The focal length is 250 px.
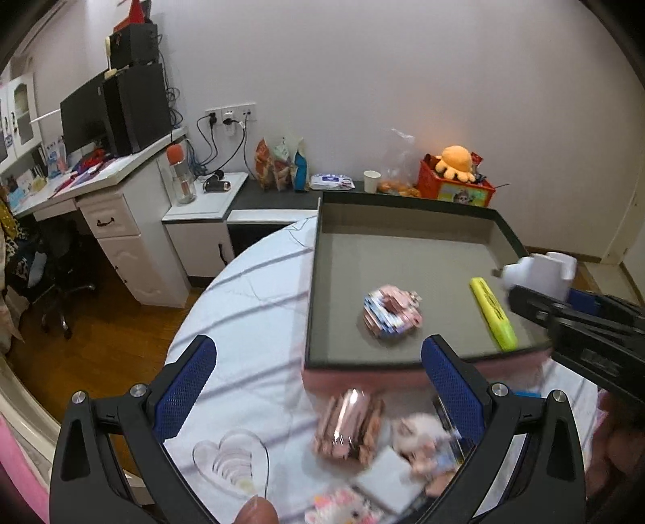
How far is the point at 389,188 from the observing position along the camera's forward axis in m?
1.064

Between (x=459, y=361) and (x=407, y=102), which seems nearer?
(x=459, y=361)

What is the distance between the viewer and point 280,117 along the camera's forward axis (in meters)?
0.963

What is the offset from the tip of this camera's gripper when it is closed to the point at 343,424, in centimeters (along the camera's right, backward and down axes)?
(1.9, -1.6, 7.6)

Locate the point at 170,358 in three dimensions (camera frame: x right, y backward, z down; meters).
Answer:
(-0.152, -0.213, 0.096)

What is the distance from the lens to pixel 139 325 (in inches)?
40.01

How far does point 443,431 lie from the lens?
5.45 inches

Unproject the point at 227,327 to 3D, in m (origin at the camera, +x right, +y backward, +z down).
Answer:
(-0.092, -0.239, 0.064)

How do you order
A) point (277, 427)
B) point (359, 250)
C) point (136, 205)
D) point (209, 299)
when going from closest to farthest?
point (277, 427), point (209, 299), point (359, 250), point (136, 205)

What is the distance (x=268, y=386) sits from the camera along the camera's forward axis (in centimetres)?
19.8

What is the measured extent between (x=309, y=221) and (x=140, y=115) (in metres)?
0.917

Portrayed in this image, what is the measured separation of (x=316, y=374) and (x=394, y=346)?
94 mm

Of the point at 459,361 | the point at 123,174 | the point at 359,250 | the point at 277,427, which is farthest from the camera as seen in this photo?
the point at 123,174

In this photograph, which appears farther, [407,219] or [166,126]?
[166,126]

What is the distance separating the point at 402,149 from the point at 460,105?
1.316 ft

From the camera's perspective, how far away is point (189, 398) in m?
0.076

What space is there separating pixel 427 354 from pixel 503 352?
122 mm

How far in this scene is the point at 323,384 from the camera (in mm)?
184

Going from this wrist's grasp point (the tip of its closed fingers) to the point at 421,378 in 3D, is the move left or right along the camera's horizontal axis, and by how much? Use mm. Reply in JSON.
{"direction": "right", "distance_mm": 86}

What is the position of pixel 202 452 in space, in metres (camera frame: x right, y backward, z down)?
(-0.095, -0.147, 0.156)

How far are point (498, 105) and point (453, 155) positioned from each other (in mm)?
448

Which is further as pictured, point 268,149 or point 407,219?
point 268,149

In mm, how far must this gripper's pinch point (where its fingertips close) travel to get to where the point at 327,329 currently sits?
114

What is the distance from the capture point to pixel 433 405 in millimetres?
182

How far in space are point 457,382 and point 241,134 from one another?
121.3 cm

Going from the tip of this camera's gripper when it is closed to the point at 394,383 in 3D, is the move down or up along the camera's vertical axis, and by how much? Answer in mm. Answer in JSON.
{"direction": "down", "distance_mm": 61}

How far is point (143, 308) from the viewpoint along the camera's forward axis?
1.090m
